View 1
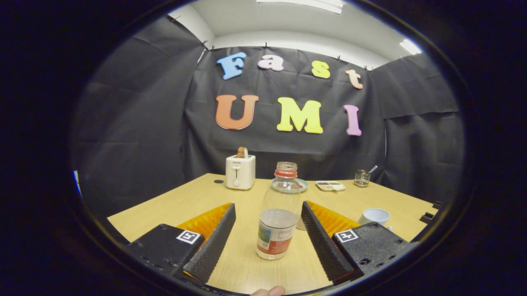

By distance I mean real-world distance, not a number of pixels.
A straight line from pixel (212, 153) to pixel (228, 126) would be 23.8 cm long.
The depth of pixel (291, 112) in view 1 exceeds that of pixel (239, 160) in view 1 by 33.9 cm.
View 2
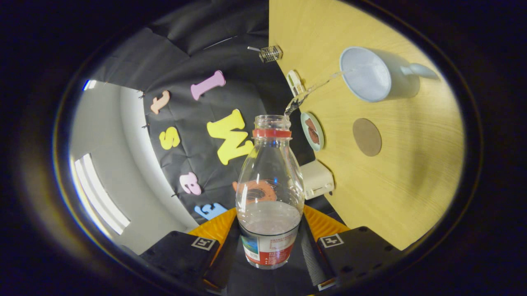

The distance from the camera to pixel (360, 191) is 35.1 cm.
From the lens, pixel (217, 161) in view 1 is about 89.6 cm away.
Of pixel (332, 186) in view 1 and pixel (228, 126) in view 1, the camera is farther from pixel (228, 126) in view 1.
